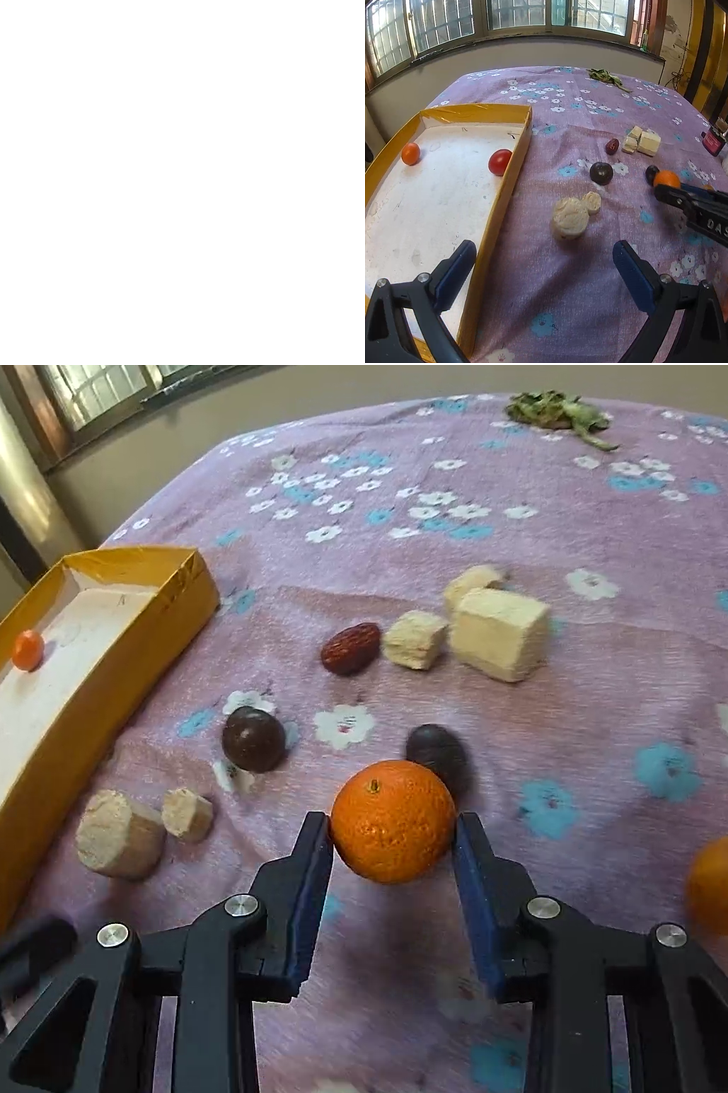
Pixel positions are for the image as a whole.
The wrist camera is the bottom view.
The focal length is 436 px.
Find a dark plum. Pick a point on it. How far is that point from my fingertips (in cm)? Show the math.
Where the fingertips would meet: at (390, 831), depth ≈ 12.9 cm
Dark plum: at (438, 755), depth ≈ 14.2 cm
Forward = object depth − fingertip depth = 14.2 − 12.9 = 1.3 cm
Right of the fingertips ≈ 1.6 cm
Down from the fingertips ≈ -2.2 cm
Distance = √(forward² + right² + down²) = √(1.3² + 1.6² + (-2.2)²) = 3.0 cm
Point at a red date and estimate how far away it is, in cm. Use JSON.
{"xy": [350, 648], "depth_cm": 18.4}
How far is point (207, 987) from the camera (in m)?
0.053
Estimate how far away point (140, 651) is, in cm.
21.0
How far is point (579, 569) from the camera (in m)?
0.200
